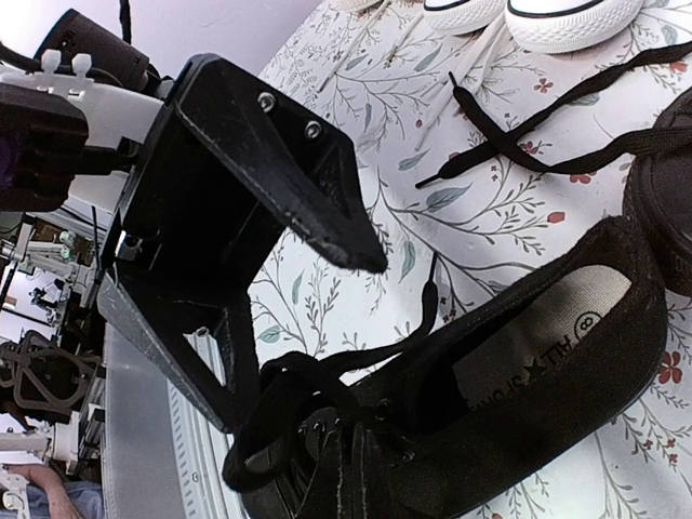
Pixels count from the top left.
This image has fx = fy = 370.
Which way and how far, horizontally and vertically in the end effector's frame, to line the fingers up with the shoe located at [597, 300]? You'd move 9.1 cm right and 2.4 cm up.
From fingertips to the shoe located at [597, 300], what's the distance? Estimated at 10.1 cm.
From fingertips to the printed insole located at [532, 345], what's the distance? Estimated at 8.5 cm.
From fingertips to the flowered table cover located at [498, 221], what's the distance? Estimated at 14.2 cm.
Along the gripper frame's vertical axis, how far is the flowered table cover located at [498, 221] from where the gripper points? The gripper should go 2.6 cm up.
